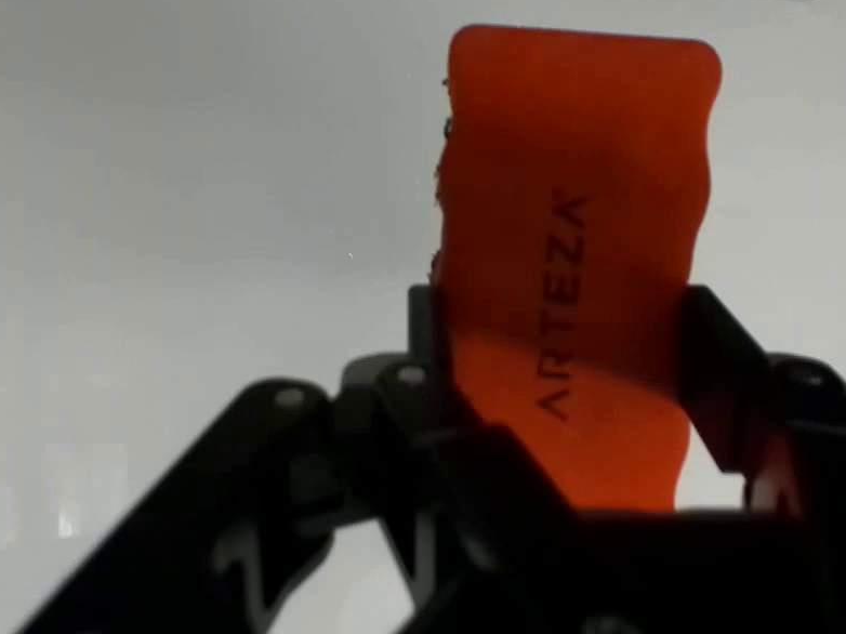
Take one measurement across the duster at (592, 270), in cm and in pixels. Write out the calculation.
Actual size ≈ 4.7 cm
Endpoints: (441, 258), (687, 278)
Apparent size = √((687 − 441)² + (278 − 258)²) = 247 px
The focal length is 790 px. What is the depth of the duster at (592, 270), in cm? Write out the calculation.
Distance from the camera = focal length × actual size / apparent size = 790 × 4.7 / 247 = 15.0 cm
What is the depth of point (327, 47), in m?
0.33
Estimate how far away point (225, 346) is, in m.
0.33
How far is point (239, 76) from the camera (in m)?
0.32
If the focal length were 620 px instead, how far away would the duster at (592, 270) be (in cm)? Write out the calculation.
Distance from the camera = focal length × actual size / apparent size = 620 × 4.7 / 247 = 11.8 cm
